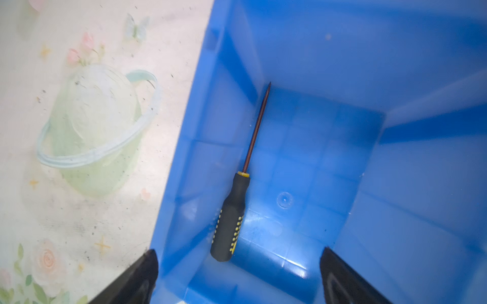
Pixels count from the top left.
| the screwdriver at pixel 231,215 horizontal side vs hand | left |
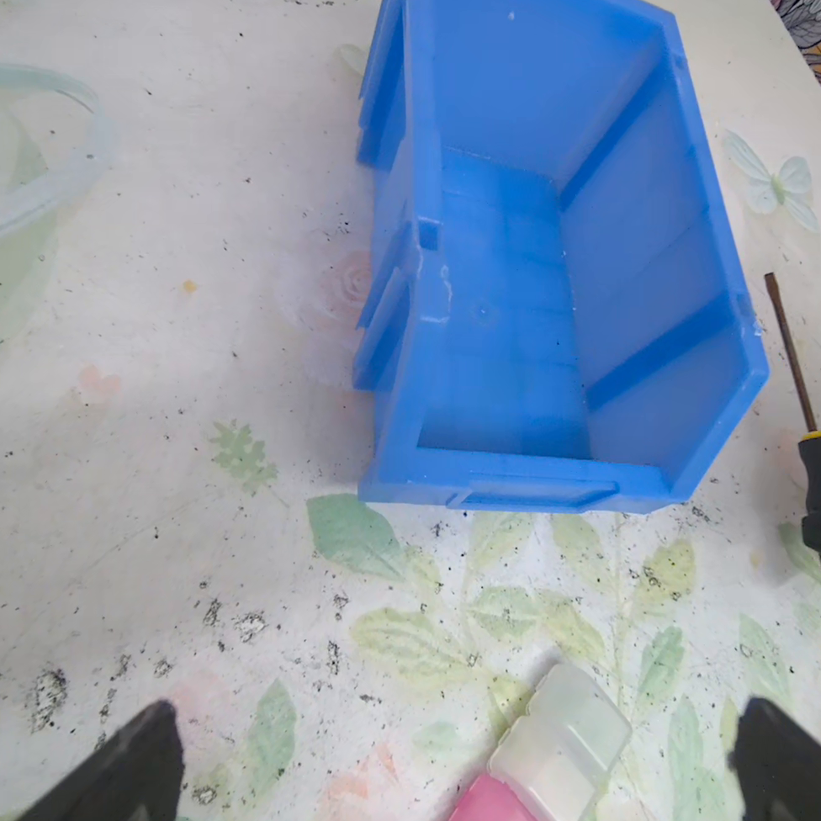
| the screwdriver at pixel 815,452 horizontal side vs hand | right |
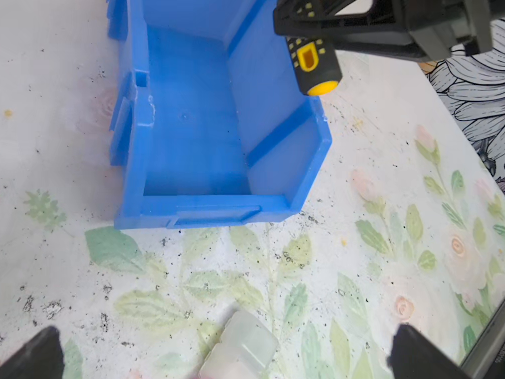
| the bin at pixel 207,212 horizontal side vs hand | left |
